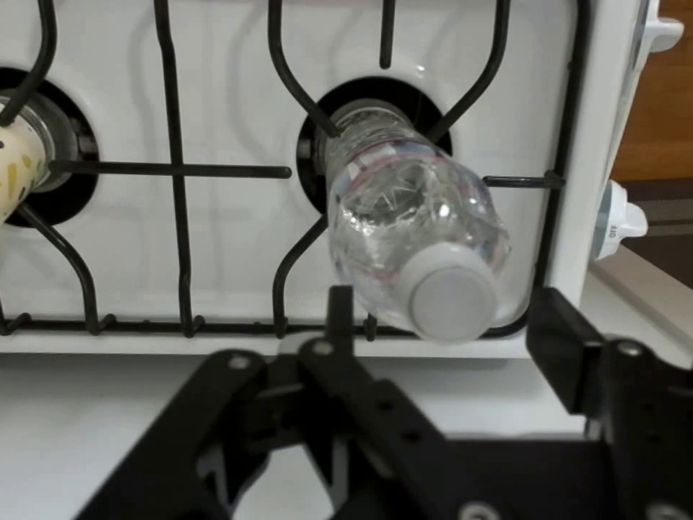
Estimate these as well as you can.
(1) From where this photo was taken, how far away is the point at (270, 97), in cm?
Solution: Roughly 32.7 cm.
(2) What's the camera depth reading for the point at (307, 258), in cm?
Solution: Roughly 35.8 cm.
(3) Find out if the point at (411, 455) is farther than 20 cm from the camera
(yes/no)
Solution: No.
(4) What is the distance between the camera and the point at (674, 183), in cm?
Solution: Roughly 119.3 cm.
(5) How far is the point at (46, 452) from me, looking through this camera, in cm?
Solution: Roughly 35.8 cm.
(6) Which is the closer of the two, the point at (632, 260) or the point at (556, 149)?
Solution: The point at (556, 149).
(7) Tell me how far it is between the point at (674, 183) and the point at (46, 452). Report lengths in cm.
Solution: Roughly 129.3 cm.
